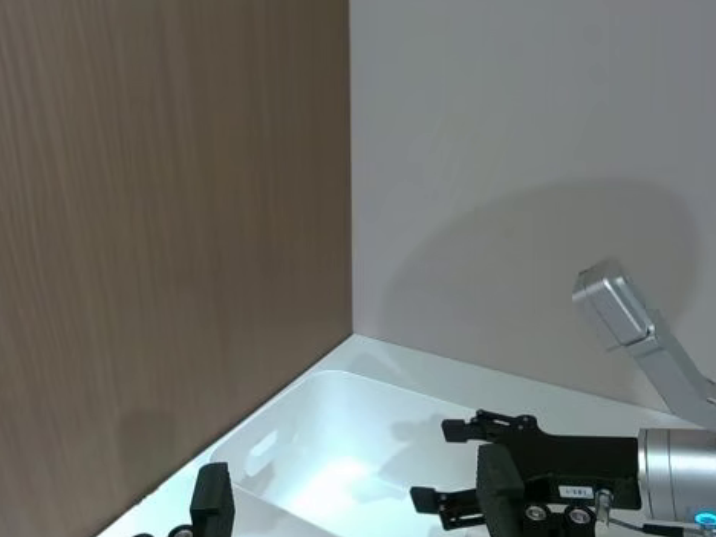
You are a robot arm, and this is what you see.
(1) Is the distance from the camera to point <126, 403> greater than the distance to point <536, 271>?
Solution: No.
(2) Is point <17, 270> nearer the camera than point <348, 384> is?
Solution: Yes.
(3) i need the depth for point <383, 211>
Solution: 33.9 inches.
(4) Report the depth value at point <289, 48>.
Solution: 27.4 inches.
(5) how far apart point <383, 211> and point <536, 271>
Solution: 8.8 inches.
